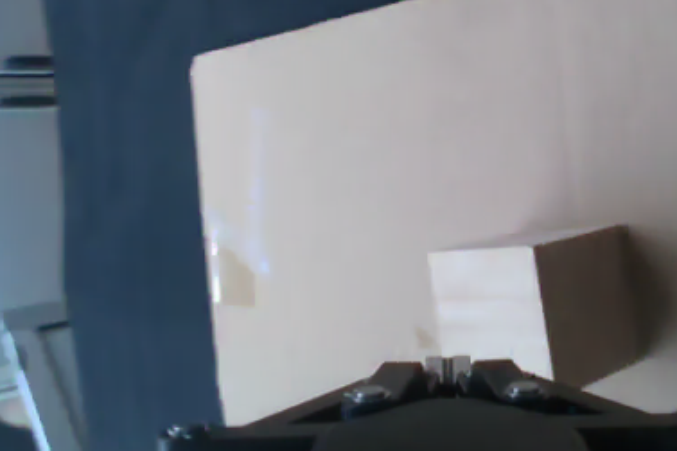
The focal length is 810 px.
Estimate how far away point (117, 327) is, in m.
0.624
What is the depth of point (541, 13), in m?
0.362
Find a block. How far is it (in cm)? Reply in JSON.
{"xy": [534, 297], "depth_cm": 30.3}
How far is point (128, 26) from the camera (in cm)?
57.8
